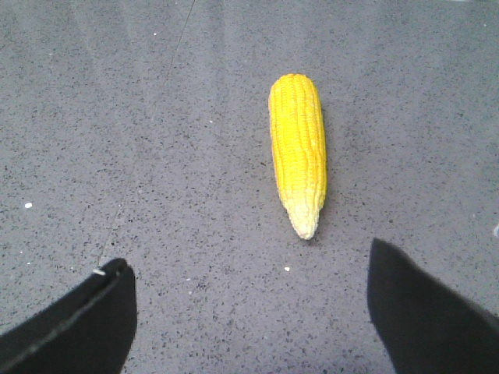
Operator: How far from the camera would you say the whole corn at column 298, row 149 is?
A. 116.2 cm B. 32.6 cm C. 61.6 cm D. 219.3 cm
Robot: B.
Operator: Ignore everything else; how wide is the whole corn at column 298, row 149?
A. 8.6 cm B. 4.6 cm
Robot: B.
